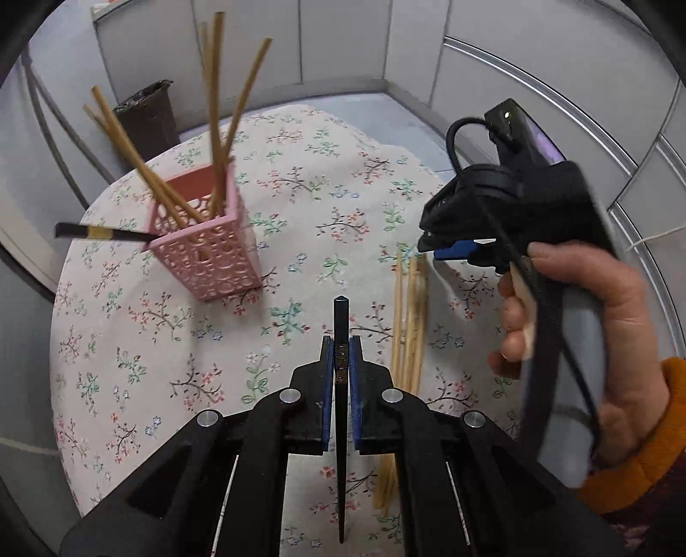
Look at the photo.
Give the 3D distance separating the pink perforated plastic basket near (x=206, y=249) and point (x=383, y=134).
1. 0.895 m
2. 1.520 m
1
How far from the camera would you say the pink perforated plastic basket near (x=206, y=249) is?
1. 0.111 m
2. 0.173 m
2
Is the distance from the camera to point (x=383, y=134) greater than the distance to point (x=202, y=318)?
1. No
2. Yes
2
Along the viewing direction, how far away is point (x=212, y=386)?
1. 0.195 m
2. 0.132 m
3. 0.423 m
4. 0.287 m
1
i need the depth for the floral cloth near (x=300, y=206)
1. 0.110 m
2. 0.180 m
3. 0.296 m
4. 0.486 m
3
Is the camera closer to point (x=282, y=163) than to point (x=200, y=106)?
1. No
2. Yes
2
